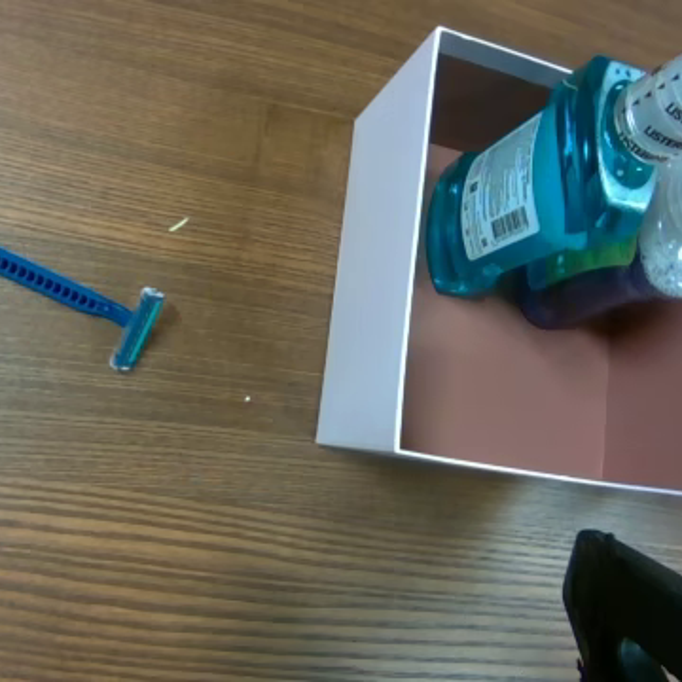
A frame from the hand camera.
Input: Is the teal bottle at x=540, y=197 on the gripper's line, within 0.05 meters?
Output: no
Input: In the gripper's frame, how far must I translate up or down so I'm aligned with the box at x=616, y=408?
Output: 0.128 meters down
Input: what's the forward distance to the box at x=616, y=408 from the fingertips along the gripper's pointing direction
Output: 0.248 meters
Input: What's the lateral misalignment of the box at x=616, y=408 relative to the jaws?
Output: 0.210 meters to the right
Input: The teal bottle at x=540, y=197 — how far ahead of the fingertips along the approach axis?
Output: 0.191 meters
